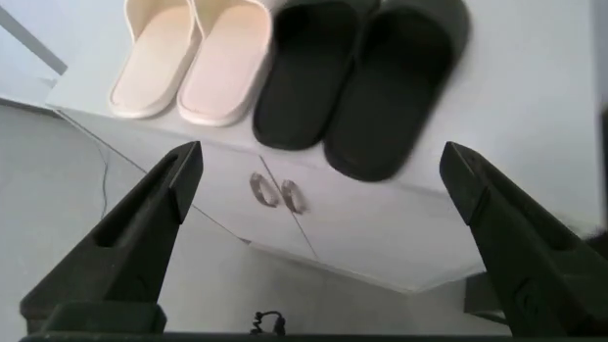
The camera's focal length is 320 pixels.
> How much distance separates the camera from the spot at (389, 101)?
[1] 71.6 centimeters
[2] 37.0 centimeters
2
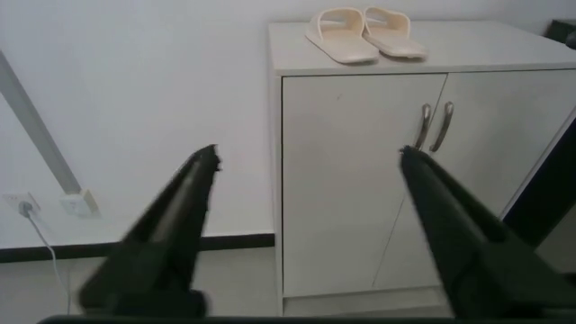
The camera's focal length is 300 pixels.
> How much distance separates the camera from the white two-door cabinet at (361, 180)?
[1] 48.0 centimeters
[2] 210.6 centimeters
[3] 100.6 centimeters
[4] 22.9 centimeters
1
